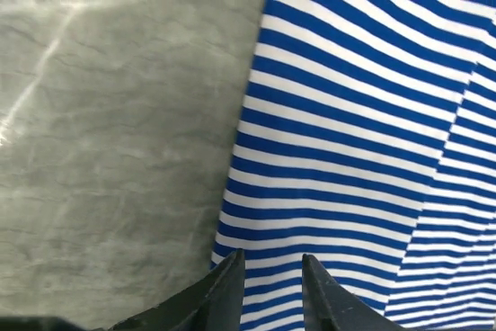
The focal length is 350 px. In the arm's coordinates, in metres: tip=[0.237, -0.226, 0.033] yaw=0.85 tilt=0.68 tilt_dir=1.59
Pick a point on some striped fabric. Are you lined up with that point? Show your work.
Striped fabric: pixel (406, 129)
Going straight down, the gripper lands at: (251, 239)
Offset right in the picture ≈ 0.085 m
Offset up in the picture ≈ 0.044 m
Picture right, in the arm's axes = (cos(yaw), sin(yaw)) = (cos(0.85), sin(0.85)) = (0.660, 0.751)
Picture up, in the arm's axes = (-sin(yaw), cos(yaw)) = (-0.751, 0.660)
Move = offset right * picture right + offset up * picture up = 0.085 * (0.660, 0.751) + 0.044 * (-0.751, 0.660) = (0.023, 0.093) m
Goal = tip + move = (0.237, -0.226) + (0.023, 0.093) = (0.260, -0.133) m
Distance to move = sqrt(0.023^2 + 0.093^2) = 0.096 m
Lined up (within 0.02 m)? 0.096 >= 0.02, so no
